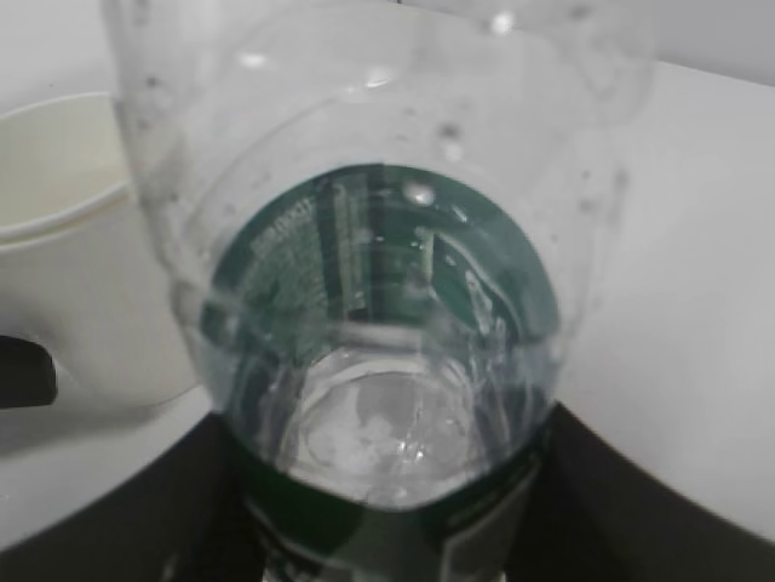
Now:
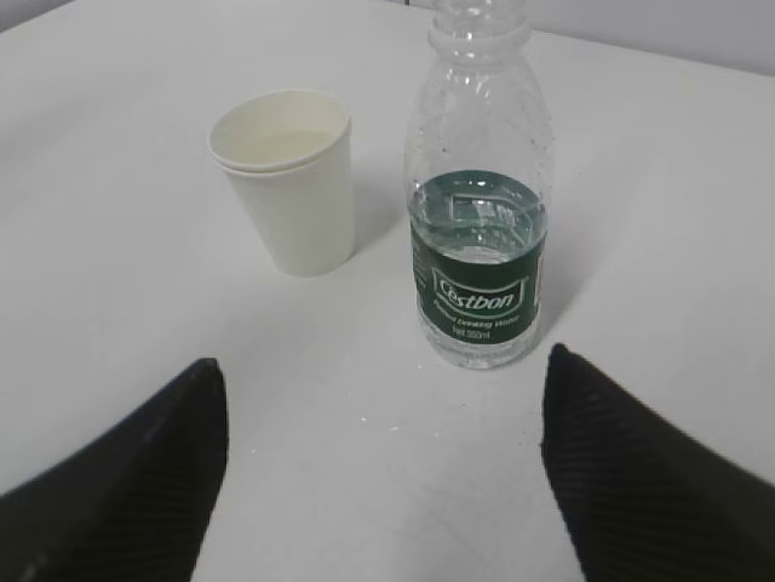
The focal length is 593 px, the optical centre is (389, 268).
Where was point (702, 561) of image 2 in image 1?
on the gripper
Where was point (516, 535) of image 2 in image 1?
out of view
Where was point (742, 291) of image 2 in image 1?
out of view
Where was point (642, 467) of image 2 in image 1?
on the gripper
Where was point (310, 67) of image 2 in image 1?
[258, 77]
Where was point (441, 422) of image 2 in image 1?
out of view
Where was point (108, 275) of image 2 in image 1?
out of view
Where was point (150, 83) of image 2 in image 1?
[58, 89]
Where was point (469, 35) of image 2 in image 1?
out of view
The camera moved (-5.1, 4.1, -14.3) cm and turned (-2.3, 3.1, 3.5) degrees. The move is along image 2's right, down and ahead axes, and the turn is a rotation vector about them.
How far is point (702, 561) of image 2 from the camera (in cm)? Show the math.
Match in image 1: it moves with the camera, so can't triangulate
Depth ≈ 6.5 cm
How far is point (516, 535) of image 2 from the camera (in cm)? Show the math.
Match in image 1: out of view, so can't triangulate
Depth ≈ 23.5 cm
